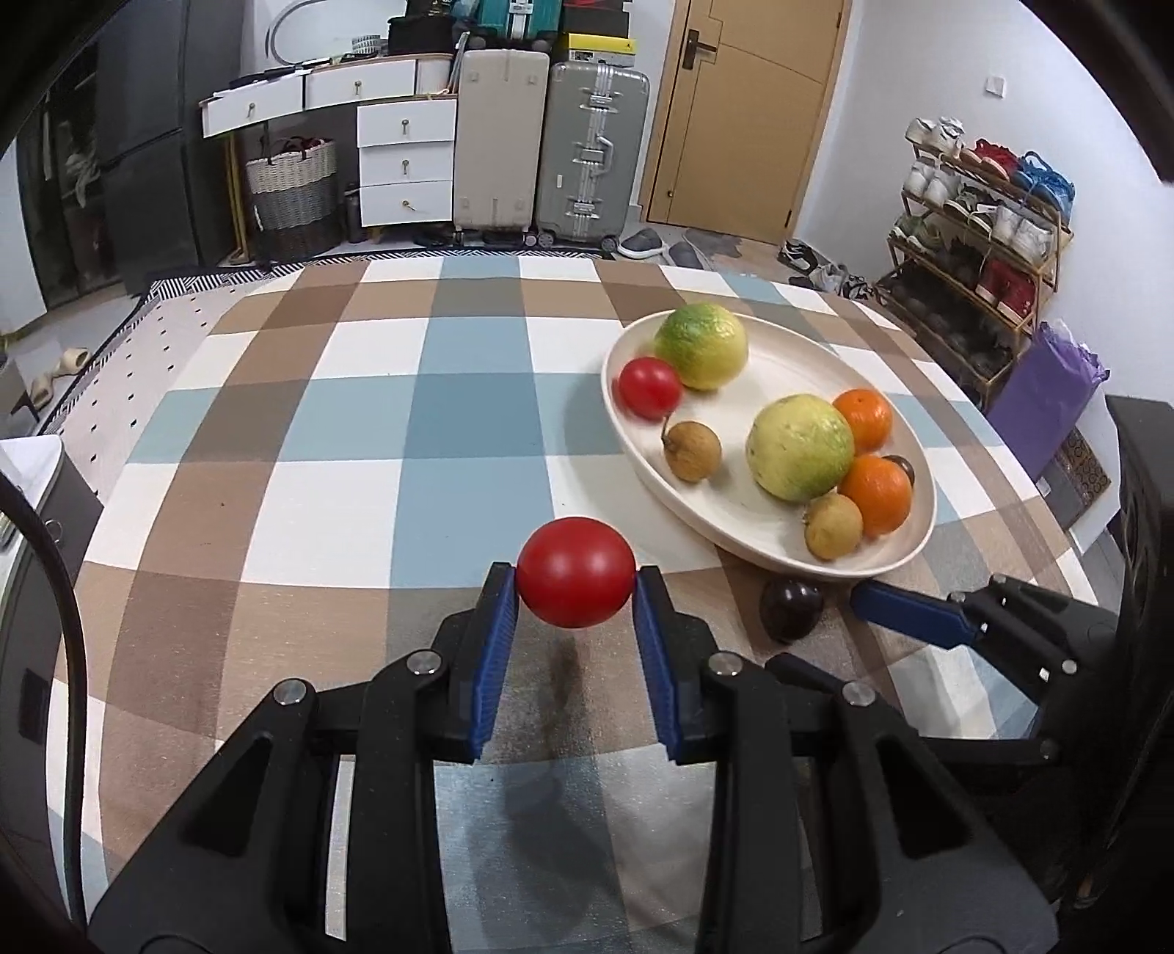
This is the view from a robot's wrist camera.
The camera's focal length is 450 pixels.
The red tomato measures 1.2 inches across.
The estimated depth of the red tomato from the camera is 4.3 inches.
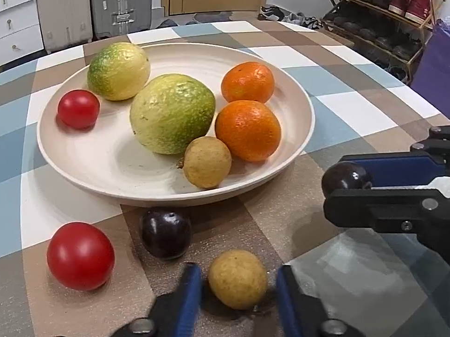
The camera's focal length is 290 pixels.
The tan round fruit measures 1.0 inches across.
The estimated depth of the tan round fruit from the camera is 4.3 inches.
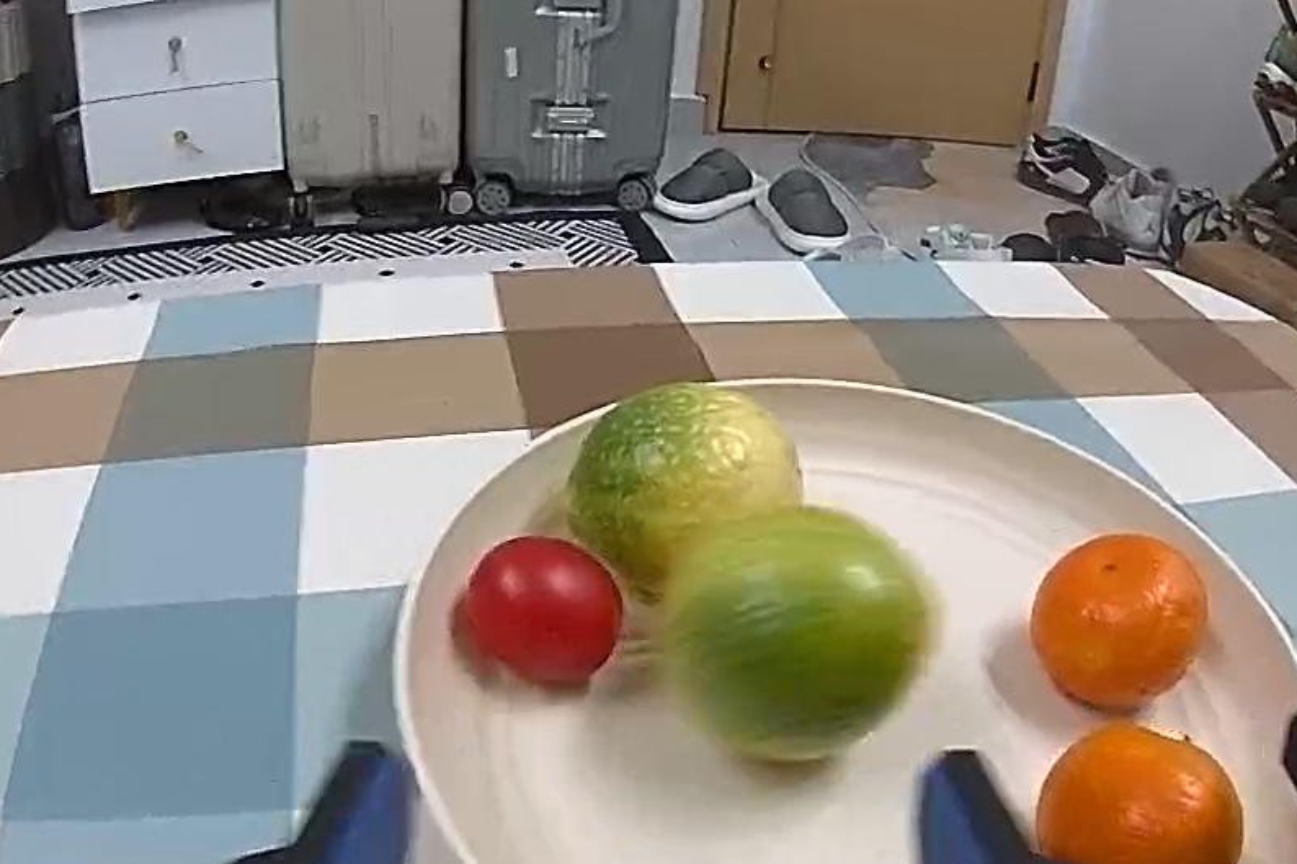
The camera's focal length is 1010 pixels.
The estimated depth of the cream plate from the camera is 10.4 inches.
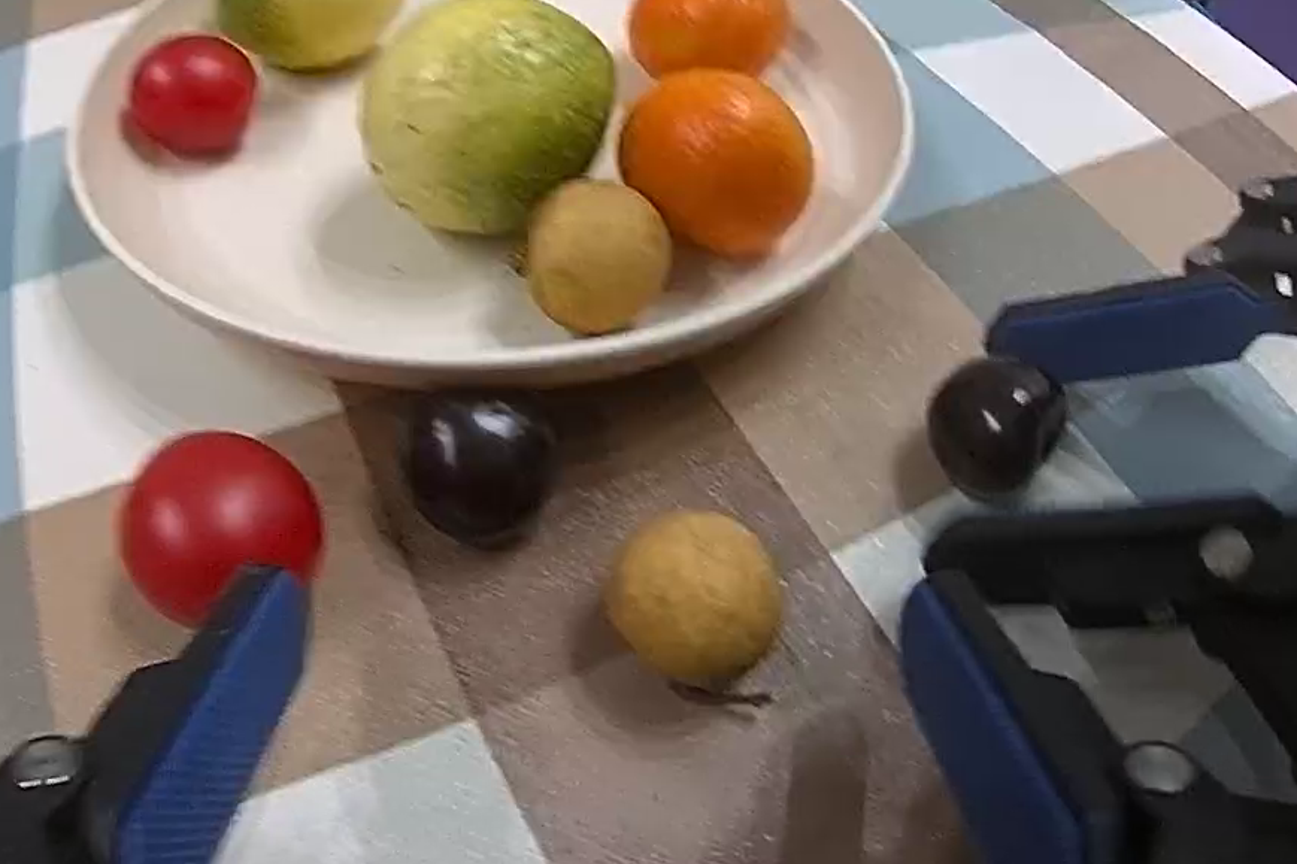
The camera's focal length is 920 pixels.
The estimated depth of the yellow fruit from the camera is 4.7 inches.
